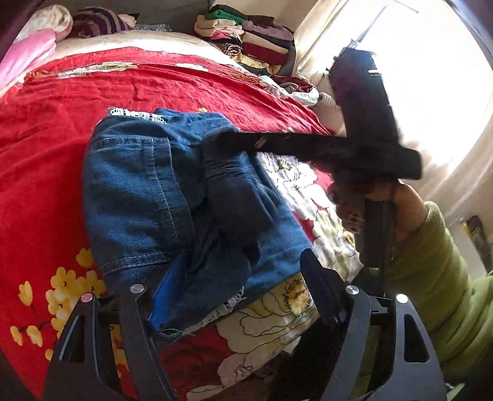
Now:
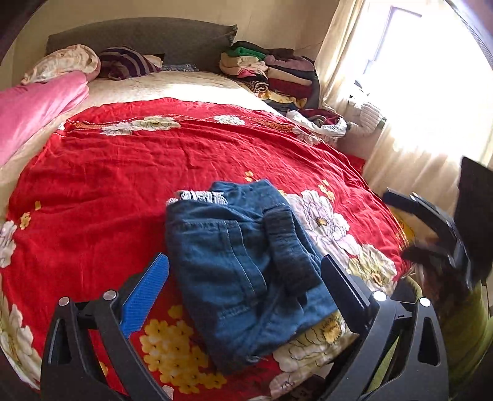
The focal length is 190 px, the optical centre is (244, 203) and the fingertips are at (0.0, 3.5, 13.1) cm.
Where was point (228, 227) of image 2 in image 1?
[155, 144]
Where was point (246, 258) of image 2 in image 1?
[172, 185]
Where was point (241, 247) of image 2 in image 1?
[168, 169]
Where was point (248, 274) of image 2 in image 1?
[171, 208]
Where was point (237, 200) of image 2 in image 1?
[180, 125]
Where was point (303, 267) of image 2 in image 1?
[245, 202]
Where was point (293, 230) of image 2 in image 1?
[238, 156]
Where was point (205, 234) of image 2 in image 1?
[124, 151]
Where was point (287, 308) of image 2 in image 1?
[226, 261]
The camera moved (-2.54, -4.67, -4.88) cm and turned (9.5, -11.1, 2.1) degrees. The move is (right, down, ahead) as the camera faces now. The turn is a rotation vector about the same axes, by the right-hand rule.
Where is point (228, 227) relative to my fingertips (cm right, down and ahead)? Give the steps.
Match in image 1: (155, 144)
Lens distortion: too large to triangulate
Estimated depth ≈ 19.3 cm
Right of the camera = (x - centre x) · depth / focal length = (228 - 244) · 19.3 / 190 = -1.6 cm
Down from the camera = (y - centre y) · depth / focal length = (227 - 203) · 19.3 / 190 = 2.4 cm
From the fingertips = (right, down, depth) - fingertips = (-1.6, 2.4, 19.3) - (0.0, 3.5, 13.1) = (-1.6, -1.1, 6.2) cm
Between the fingers? no
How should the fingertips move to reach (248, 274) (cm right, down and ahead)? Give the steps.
Match in image 1: (171, 208)
Lens distortion: too large to triangulate
Estimated depth ≈ 16.7 cm
Right of the camera ≈ 0.3 cm
Down from the camera ≈ 6.6 cm
From the fingertips = (right, down, depth) - fingertips = (0.3, 6.6, 16.7) - (0.0, 3.5, 13.1) = (0.3, 3.1, 3.6) cm
Between the fingers? no
